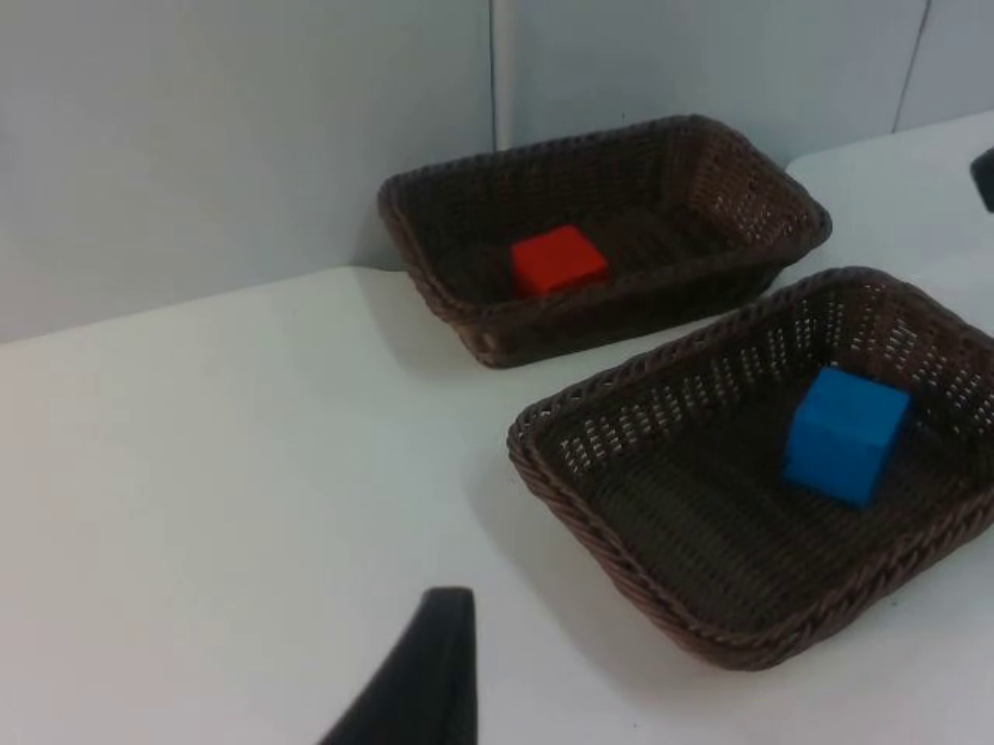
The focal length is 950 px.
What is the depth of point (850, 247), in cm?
76.2
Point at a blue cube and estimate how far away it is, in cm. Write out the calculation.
Position in the image: (847, 419)
Opposite edges: (820, 491), (863, 379)
Apparent size = √((863 - 820)² + (491 - 379)²) = 120 px
True size ≈ 6.8 cm
Depth = focal length · true size / apparent size = 950 · 6.8 / 120 = 53.8 cm
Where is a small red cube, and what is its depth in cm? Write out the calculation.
Position in the image: (556, 259)
Opposite edges: (514, 270), (597, 249)
Apparent size = √((597 - 514)² + (270 - 249)²) = 86 px
True size ≈ 5.8 cm
Depth = focal length · true size / apparent size = 950 · 5.8 / 86 = 64.1 cm
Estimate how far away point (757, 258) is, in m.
0.642
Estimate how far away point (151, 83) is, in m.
0.605
